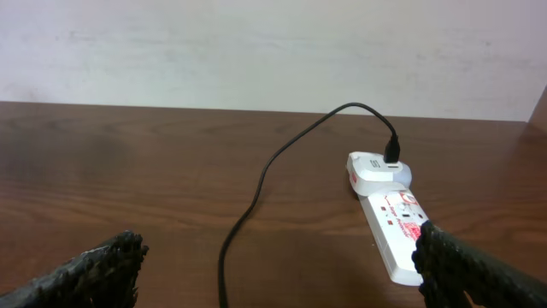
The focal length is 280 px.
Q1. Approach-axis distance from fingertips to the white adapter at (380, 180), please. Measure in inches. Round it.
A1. Approximately 8 in.

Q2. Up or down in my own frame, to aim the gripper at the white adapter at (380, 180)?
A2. The gripper should go down.

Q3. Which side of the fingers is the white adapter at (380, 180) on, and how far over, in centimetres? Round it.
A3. Best guess: 13 cm right.

